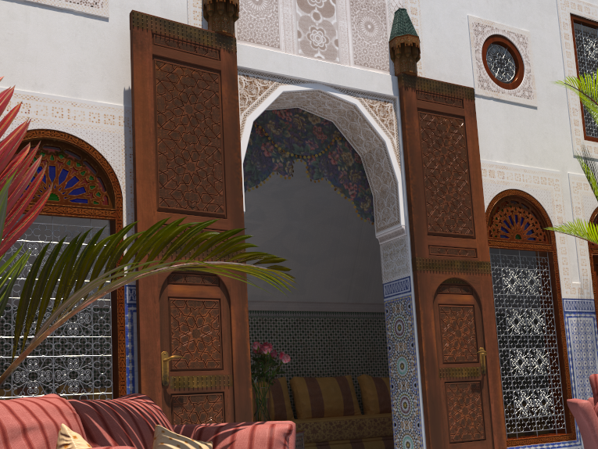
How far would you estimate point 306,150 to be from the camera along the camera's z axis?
421 centimetres

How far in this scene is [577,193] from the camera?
4.91 m

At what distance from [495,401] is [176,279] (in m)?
2.08

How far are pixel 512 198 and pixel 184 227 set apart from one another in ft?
9.01

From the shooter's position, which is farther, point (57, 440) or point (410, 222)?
point (410, 222)

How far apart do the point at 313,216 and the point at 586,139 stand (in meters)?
2.49

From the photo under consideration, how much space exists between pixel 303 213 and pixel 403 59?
247cm

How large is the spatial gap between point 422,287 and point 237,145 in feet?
4.40

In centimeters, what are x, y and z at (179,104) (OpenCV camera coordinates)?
(-59, -59, 347)

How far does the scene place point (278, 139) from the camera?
4.14m

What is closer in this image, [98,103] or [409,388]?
[98,103]

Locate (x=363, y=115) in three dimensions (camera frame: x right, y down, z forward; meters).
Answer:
(0.37, -0.63, 4.15)

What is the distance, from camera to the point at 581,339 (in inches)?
181

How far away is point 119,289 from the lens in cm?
318

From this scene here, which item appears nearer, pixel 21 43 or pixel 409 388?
pixel 21 43

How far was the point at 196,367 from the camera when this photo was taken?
318cm

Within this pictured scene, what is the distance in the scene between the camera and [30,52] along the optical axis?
3.27 metres

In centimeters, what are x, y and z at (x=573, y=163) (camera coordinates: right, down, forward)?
(193, -41, 497)

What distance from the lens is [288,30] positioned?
402 centimetres

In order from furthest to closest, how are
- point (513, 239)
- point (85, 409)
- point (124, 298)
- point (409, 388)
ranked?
point (513, 239) > point (409, 388) > point (124, 298) > point (85, 409)

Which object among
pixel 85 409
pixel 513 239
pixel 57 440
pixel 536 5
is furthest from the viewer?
pixel 536 5

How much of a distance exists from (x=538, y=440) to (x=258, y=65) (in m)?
2.83

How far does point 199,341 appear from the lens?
127 inches
